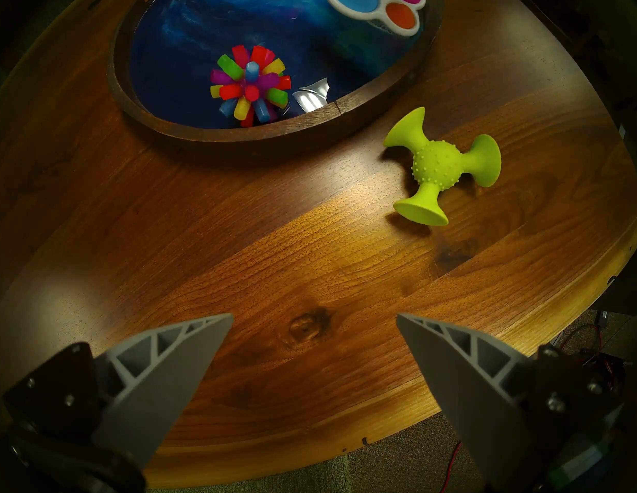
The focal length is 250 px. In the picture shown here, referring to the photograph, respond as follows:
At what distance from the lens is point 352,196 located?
0.851ft

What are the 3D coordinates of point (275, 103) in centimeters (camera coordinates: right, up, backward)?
(-3.9, 13.3, -22.1)

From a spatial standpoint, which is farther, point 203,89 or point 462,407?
point 203,89

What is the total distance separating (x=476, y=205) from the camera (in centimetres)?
25.2

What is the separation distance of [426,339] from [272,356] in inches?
7.99

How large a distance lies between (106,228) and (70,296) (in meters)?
0.11

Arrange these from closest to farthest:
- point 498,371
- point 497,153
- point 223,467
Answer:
point 498,371, point 497,153, point 223,467

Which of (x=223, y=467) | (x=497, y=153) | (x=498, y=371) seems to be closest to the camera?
(x=498, y=371)

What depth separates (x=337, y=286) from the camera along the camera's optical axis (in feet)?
0.83

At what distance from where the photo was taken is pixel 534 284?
0.24 metres

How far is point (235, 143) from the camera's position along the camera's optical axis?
0.22 meters

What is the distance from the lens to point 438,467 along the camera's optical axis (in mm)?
900

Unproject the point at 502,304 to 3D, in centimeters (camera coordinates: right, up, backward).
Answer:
(19.3, -6.0, -24.3)

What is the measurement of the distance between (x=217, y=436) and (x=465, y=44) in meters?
0.56

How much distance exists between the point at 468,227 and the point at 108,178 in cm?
42.9

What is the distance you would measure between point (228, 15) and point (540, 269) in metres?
0.48

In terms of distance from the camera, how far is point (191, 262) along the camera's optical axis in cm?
26.4

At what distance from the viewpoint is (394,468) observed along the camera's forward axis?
0.92 meters

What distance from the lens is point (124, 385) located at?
0.06m

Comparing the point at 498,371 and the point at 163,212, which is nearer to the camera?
the point at 498,371

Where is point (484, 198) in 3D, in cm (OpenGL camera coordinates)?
(17.7, 5.1, -25.2)

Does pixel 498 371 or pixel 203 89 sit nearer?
pixel 498 371

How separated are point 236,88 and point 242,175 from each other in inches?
3.54
